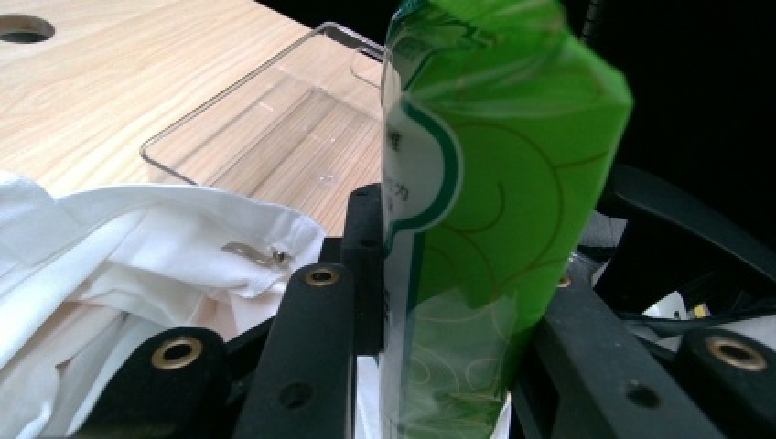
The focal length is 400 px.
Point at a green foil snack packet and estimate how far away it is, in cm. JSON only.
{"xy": [507, 105], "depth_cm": 4.8}
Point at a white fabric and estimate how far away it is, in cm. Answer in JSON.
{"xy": [119, 271], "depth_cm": 20.2}
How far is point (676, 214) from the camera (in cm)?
40.9
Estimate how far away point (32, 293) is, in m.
0.172
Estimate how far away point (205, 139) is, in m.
0.348
